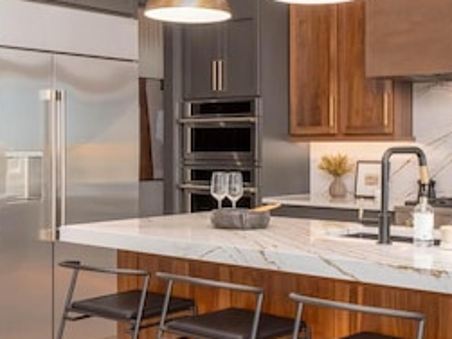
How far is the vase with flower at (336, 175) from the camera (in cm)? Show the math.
Edge pixels: (335, 153), (335, 199)
Real span: about 34.3 cm
Span in the image = 199 - 153 = 46 px
Focal length: about 770 px
Depth = focal length * real span / span in the image = 770 * 34.3 / 46 = 574.2 cm
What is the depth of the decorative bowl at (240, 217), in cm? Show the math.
Edge pixels: (209, 218), (270, 220)
Real span: about 24.3 cm
Span in the image = sqrt((270 - 209)^2 + (220 - 218)^2) = 61 px
Depth = focal length * real span / span in the image = 770 * 24.3 / 61 = 306.7 cm
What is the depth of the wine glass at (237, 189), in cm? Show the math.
Edge pixels: (236, 171), (236, 207)
Real span: about 14.6 cm
Span in the image = 207 - 171 = 36 px
Depth = focal length * real span / span in the image = 770 * 14.6 / 36 = 312.3 cm
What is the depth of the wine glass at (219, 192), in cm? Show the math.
Edge pixels: (219, 170), (219, 208)
Real span: about 15.1 cm
Span in the image = 208 - 170 = 38 px
Depth = focal length * real span / span in the image = 770 * 15.1 / 38 = 306.0 cm
